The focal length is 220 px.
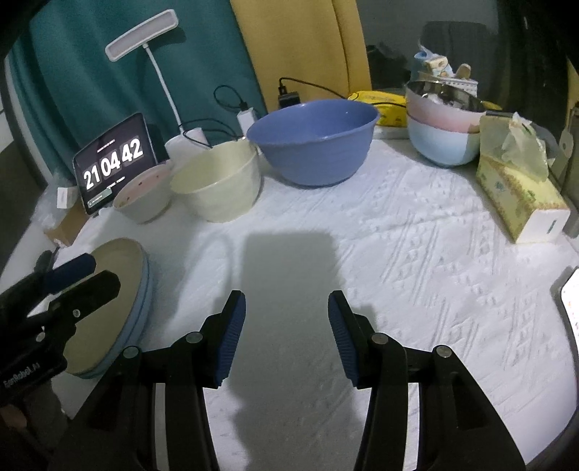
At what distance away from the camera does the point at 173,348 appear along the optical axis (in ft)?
0.220

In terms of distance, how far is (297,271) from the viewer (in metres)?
0.200

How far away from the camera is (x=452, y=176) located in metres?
0.230

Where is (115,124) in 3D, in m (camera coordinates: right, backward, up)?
(-0.432, -0.388, 0.285)

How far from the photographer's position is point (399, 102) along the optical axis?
0.993ft

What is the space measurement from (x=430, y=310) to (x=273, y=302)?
5.09 inches

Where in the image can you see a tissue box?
(518, 195)

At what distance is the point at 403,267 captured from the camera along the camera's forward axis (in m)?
0.173

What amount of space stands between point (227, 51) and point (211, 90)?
94mm

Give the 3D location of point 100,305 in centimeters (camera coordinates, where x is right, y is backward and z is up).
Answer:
(-11.5, -9.8, -4.2)

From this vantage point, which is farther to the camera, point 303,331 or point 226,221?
point 226,221

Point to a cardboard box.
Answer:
(60,220)

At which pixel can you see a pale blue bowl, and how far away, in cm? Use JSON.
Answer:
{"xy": [444, 134], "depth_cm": 19.7}

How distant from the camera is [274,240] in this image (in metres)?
0.234

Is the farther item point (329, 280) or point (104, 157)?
point (104, 157)

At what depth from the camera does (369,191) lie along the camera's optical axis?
0.251 m

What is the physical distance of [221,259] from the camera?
0.233 meters

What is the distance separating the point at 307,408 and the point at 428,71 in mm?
494

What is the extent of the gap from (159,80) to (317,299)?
0.509m

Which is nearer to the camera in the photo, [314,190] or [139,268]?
[139,268]
